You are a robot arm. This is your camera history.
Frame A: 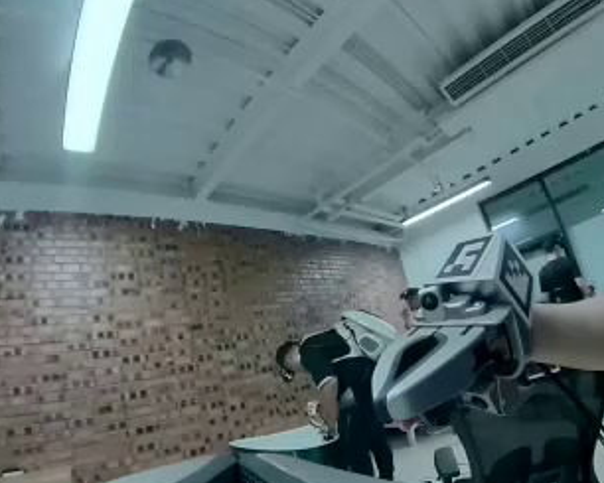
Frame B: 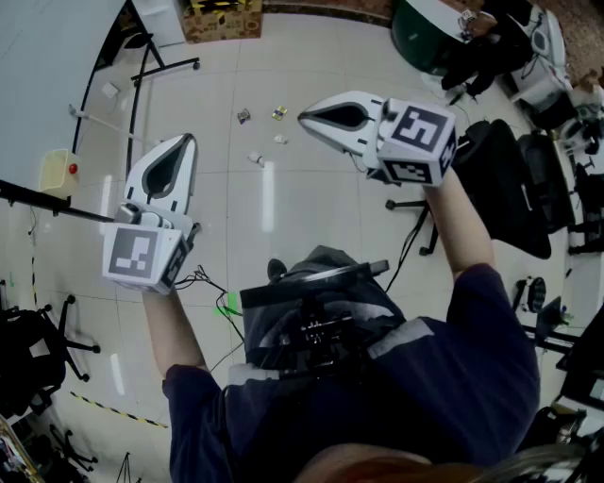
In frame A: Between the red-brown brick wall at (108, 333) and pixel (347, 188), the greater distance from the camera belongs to pixel (347, 188).
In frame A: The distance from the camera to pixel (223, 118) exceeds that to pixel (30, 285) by 0.77 m.
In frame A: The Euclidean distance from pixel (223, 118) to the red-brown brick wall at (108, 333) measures 1.76 m.
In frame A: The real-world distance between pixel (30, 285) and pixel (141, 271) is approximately 0.78 m.
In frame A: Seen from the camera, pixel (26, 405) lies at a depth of 1.07 m.
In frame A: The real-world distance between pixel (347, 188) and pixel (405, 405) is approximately 3.09 m.
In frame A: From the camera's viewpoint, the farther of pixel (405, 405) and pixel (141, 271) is pixel (141, 271).
